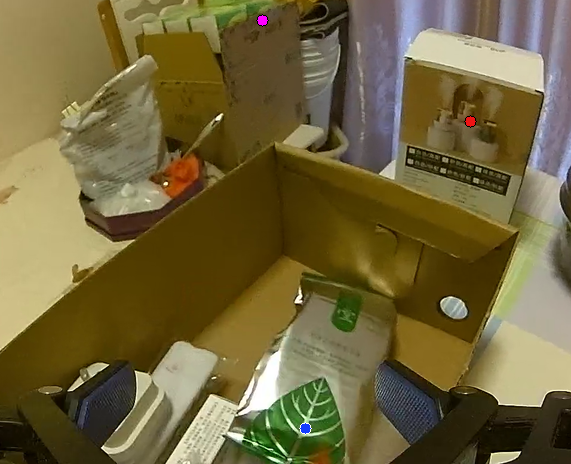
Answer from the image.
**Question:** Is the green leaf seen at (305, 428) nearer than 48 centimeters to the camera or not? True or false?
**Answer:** True.

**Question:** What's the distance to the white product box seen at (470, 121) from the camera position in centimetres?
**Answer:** About 37.3 centimeters.

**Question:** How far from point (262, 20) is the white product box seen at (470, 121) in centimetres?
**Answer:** About 81.9 centimeters.

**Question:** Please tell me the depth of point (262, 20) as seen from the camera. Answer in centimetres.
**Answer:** About 103.6 centimeters.

